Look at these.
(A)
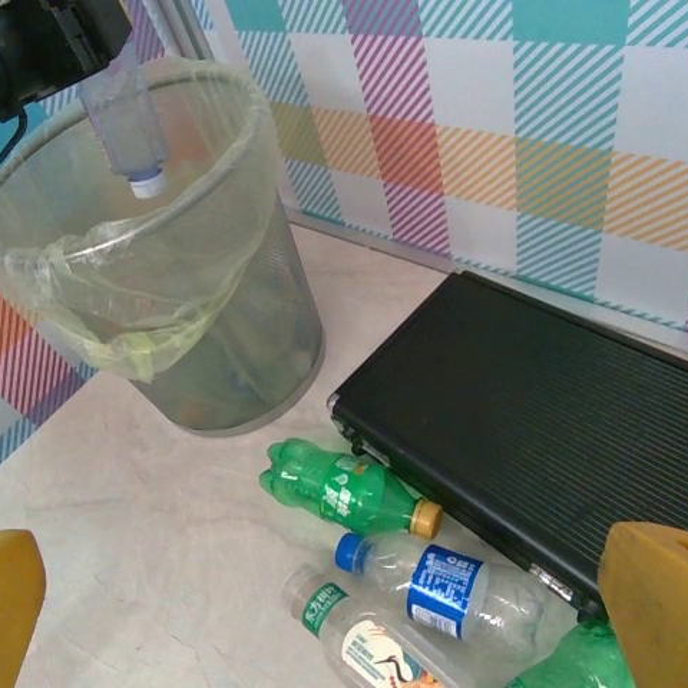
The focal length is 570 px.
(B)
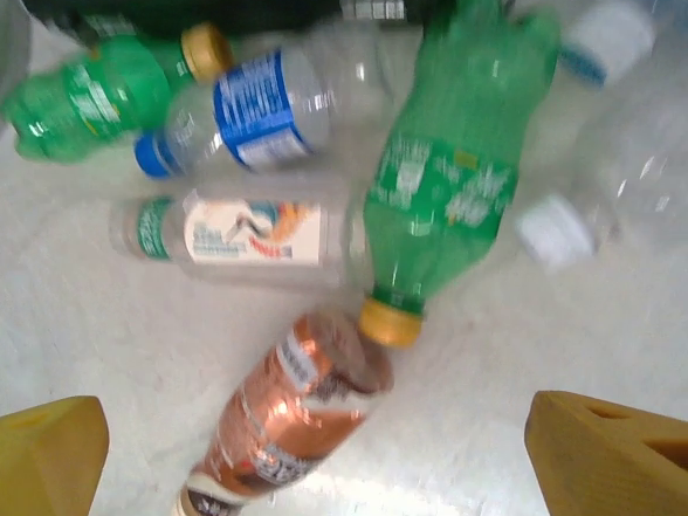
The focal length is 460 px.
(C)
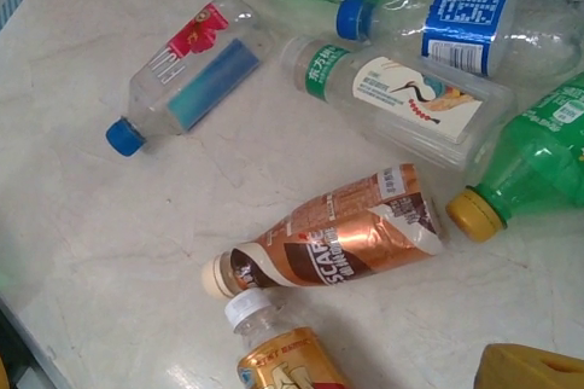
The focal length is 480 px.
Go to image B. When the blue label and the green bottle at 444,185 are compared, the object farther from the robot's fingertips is the blue label.
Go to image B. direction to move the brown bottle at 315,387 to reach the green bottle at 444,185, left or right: right
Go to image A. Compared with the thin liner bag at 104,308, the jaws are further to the right in the image.
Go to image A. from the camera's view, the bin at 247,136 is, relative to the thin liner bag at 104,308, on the right.
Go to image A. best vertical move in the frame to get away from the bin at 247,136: down
